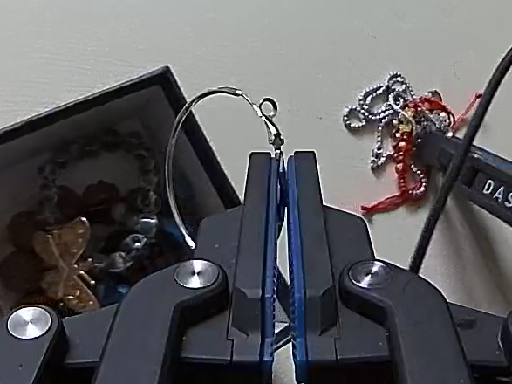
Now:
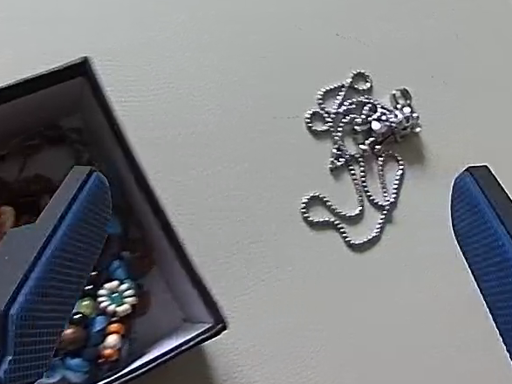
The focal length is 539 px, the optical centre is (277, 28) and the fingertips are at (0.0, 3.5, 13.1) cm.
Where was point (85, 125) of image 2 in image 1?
[145, 130]
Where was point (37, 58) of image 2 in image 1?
[77, 58]
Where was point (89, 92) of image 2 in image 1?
[163, 99]
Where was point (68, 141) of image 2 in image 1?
[126, 146]
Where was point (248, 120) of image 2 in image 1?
[293, 119]
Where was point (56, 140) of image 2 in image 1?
[112, 146]
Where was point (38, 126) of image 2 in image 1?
[98, 131]
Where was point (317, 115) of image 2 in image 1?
[354, 112]
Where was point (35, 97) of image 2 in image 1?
[111, 105]
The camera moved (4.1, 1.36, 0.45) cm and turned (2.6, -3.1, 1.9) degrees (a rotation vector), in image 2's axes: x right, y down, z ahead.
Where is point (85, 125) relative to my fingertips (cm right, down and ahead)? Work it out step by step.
Match in image 1: (145, 130)
Lens distortion: too large to triangulate
Estimated depth ≈ 20.8 cm
Right of the camera ≈ -7.9 cm
Down from the camera ≈ 4.0 cm
Offset = (right, down, depth) - fingertips = (-7.9, 4.0, 20.8) - (0.0, 3.5, 13.1) = (-7.9, 0.5, 7.7) cm
Between the fingers? no
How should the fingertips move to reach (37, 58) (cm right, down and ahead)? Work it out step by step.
Match in image 1: (77, 58)
Lens distortion: too large to triangulate
Estimated depth ≈ 24.4 cm
Right of the camera ≈ -11.7 cm
Down from the camera ≈ 1.4 cm
Offset = (right, down, depth) - fingertips = (-11.7, 1.4, 24.4) - (0.0, 3.5, 13.1) = (-11.7, -2.1, 11.3) cm
Between the fingers? no
